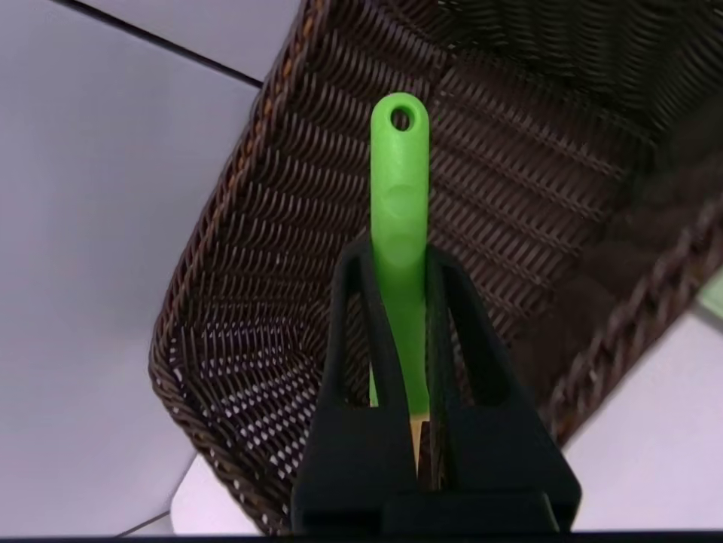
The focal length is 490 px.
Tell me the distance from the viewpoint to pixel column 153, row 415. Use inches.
13.8 in from the camera.
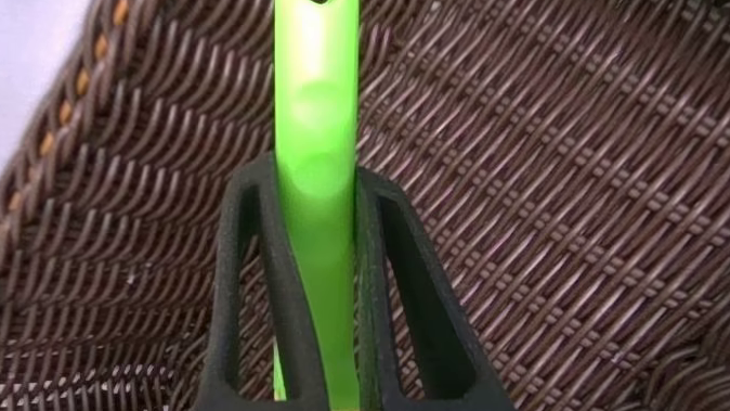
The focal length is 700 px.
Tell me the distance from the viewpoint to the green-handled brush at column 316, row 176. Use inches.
5.0 in from the camera.
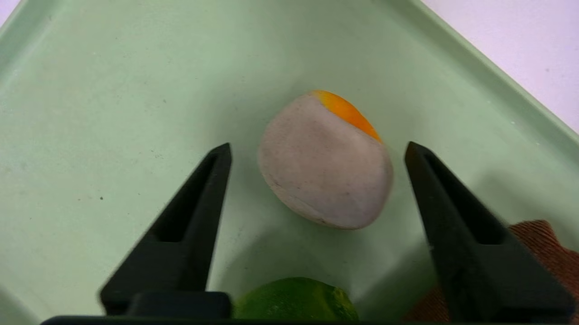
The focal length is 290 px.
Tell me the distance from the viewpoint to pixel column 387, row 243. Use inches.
6.0 in from the camera.
